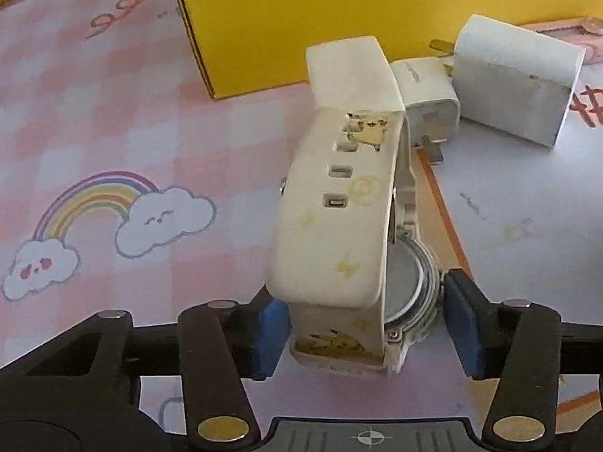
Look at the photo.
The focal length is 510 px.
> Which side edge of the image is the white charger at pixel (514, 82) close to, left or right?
right
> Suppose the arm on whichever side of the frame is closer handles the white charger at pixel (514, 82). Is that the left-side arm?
no
